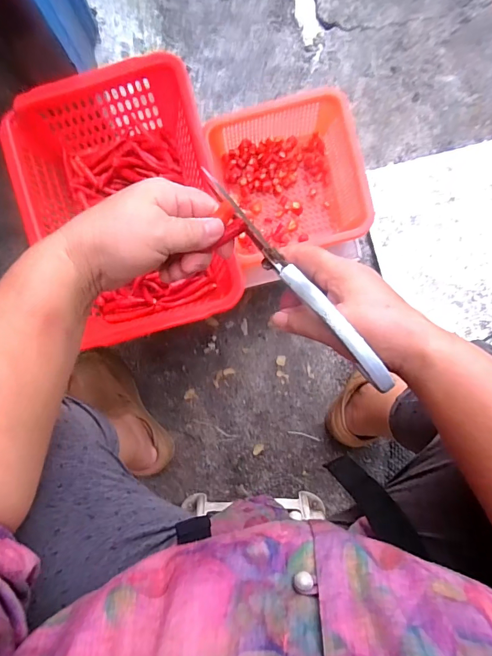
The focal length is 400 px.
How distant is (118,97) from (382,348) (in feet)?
1.407

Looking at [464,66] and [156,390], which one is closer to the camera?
[156,390]

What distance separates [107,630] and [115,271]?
0.679ft

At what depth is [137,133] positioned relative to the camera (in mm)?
528

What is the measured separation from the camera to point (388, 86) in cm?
80.3

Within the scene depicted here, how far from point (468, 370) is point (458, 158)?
67.5 cm

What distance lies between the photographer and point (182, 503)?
0.699 meters

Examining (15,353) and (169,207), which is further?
(169,207)

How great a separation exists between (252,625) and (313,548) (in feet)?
0.187

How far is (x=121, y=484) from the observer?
1.240 ft

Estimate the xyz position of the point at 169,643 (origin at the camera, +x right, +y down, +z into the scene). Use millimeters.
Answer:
(-34, 141, 166)

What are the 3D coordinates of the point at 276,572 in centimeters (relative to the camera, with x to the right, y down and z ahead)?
(1.7, 14.0, 21.8)

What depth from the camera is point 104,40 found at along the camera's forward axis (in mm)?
715

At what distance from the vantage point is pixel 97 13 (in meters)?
0.716

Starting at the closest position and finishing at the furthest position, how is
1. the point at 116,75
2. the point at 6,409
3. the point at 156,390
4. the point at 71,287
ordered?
the point at 6,409 → the point at 71,287 → the point at 116,75 → the point at 156,390

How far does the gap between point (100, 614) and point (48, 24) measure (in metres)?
0.597

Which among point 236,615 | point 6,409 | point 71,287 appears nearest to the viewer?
point 236,615

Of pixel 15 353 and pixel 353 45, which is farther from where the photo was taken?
pixel 353 45

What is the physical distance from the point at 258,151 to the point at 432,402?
0.394 m

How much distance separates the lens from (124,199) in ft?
0.873

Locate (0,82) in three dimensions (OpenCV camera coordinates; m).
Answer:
(-0.459, -0.453, 0.767)

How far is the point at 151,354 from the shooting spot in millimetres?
738

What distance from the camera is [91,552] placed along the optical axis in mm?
318
